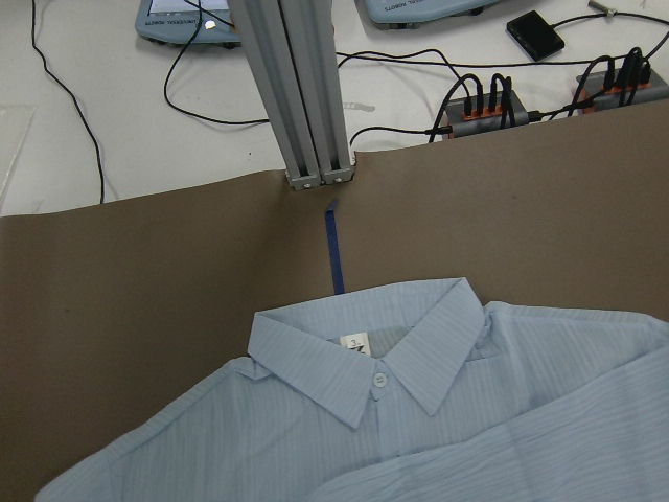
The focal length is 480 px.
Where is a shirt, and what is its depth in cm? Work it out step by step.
Pixel: (300, 413)
Endpoints: (312, 301), (371, 465)
Span in the image = sqrt((371 - 312)**2 + (465 - 301)**2) = 174 px
Real span ~ 15.6 cm
Distance from the camera = focal length * real span / span in the image = 480 * 15.6 / 174 = 43.0 cm
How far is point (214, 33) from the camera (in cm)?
69.9
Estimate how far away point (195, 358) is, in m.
0.466
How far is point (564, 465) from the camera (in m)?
0.403
